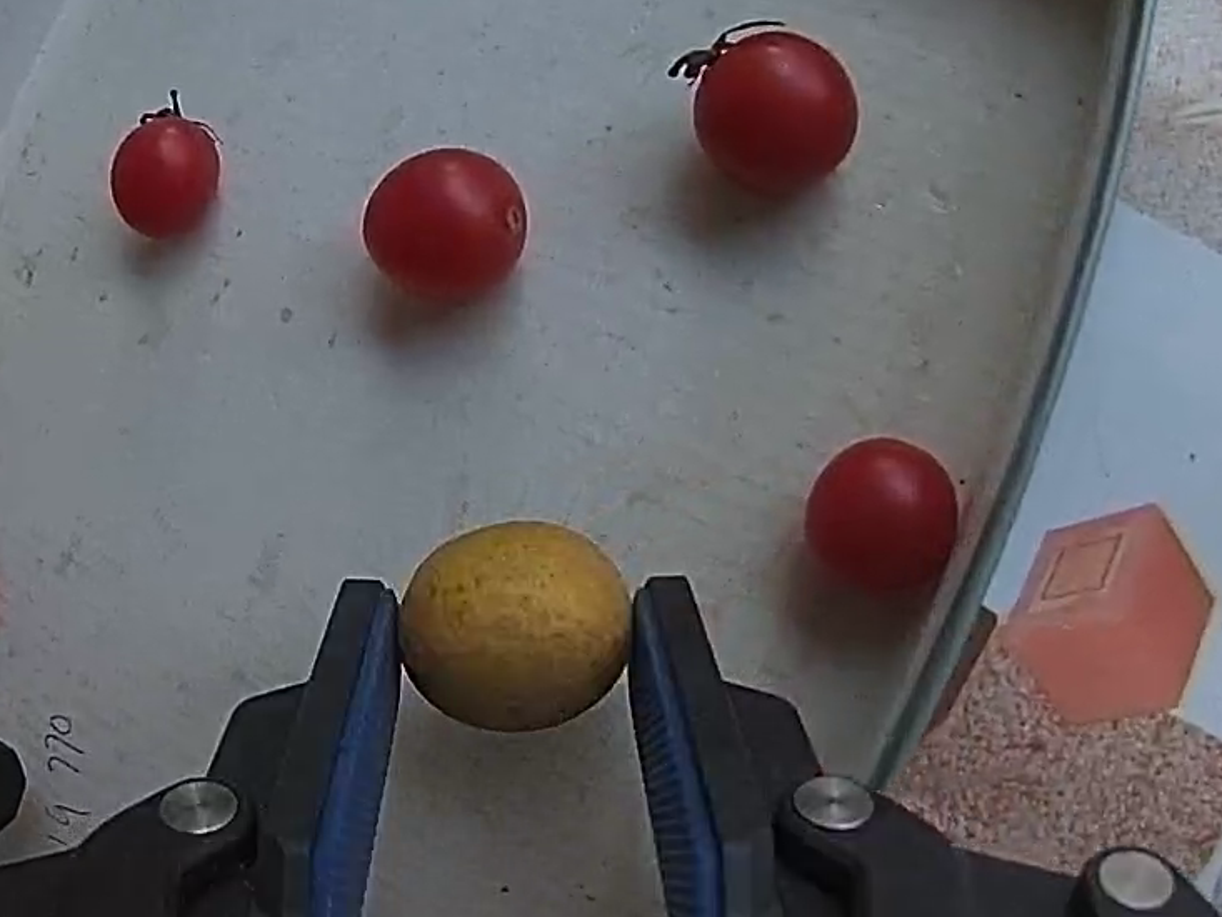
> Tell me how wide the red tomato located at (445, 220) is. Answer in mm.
23
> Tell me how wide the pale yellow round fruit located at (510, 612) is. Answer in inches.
1.0
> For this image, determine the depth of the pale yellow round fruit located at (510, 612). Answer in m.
0.109
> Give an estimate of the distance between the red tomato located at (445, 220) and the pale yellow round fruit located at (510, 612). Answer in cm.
5.7
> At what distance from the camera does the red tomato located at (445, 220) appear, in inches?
5.5
